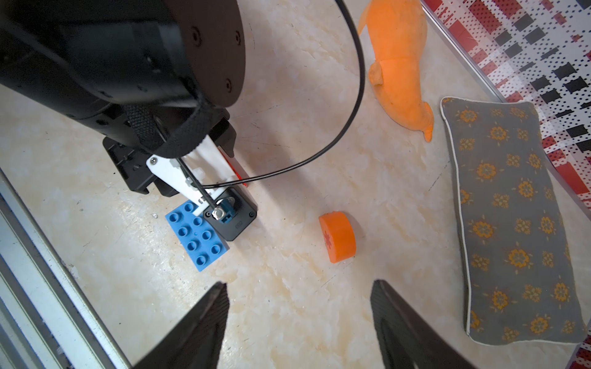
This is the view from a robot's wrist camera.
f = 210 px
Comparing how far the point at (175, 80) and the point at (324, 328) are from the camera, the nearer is the point at (175, 80).
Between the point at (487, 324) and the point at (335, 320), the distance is 0.22 m.
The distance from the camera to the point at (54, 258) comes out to 0.25 m.
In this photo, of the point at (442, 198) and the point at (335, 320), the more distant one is the point at (442, 198).
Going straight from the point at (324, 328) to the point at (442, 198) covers 0.28 m.
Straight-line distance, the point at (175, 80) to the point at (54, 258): 0.32 m.
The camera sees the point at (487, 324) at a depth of 0.30 m.
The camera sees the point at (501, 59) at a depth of 0.43 m.
